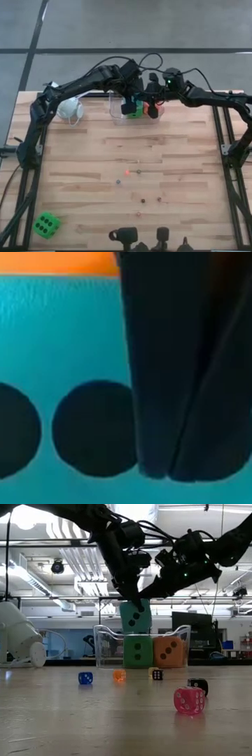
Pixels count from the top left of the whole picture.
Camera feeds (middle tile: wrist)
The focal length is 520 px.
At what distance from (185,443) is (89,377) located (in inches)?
0.83

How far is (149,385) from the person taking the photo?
0.244ft

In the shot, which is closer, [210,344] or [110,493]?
[210,344]

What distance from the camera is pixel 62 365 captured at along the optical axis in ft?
0.296

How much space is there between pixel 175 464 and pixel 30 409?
26 millimetres

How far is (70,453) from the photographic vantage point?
0.092 m

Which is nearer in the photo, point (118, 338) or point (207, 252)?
point (207, 252)

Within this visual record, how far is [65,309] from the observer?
90mm

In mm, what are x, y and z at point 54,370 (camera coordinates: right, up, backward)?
(-13, 1, -90)

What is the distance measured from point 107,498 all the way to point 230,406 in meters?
0.031

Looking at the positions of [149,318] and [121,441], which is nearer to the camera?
[149,318]

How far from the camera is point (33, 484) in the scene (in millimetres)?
92

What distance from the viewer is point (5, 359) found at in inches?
3.51

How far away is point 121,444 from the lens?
9.3 centimetres

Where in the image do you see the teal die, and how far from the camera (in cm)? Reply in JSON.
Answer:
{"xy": [9, 503], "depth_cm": 9.2}

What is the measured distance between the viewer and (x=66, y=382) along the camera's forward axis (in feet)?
0.297

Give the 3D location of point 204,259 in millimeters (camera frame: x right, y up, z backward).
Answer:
(9, 14, -65)
